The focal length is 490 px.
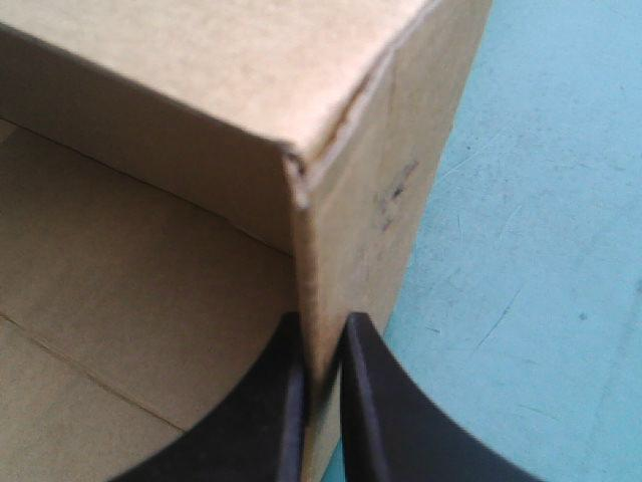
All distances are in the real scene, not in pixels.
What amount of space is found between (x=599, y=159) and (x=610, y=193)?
0.025 m

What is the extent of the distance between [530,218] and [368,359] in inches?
8.50

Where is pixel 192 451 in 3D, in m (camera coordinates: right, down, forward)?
(-0.017, 0.030, 0.065)

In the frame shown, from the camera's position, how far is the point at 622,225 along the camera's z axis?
276mm

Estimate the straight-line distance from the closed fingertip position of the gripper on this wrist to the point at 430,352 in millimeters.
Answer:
133

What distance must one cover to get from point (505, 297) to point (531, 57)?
184 mm

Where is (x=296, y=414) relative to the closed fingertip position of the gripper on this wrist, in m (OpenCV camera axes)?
(-0.005, -0.001, -0.044)

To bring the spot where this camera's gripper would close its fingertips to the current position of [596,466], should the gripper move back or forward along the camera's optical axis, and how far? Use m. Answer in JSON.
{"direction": "forward", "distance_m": 0.092}

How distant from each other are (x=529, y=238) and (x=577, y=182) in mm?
51

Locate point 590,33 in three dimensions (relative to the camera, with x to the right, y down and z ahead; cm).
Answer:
(19.3, -13.2, 35.8)

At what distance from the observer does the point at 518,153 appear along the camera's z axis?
0.303 metres

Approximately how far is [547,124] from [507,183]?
0.183ft

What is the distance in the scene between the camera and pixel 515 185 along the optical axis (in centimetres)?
29.1

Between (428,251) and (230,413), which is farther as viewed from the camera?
(428,251)

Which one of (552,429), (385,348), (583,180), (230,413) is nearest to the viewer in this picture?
(230,413)

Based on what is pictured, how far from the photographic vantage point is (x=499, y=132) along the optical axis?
31.2 centimetres

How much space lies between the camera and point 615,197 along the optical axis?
285 millimetres

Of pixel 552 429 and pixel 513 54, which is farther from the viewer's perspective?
pixel 513 54

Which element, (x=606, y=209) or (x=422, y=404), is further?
(x=606, y=209)

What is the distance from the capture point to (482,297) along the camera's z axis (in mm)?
255

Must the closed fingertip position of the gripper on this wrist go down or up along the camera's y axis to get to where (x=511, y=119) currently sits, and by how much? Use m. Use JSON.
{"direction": "up", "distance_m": 0.094}

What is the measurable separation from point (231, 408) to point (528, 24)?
1.219ft

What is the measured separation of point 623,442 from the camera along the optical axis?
0.718 ft

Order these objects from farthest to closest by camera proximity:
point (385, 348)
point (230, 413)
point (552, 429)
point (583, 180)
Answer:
point (583, 180) → point (552, 429) → point (385, 348) → point (230, 413)

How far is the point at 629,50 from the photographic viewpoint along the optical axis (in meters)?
0.348

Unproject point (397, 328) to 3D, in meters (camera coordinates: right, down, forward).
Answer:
(0.039, 0.055, 0.247)

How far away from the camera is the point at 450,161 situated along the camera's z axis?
301 mm
